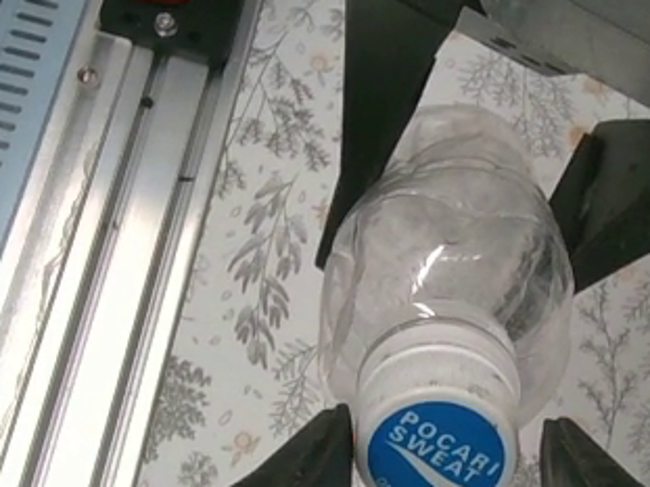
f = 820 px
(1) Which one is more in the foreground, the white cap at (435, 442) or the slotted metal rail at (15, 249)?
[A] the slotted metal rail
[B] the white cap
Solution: [B]
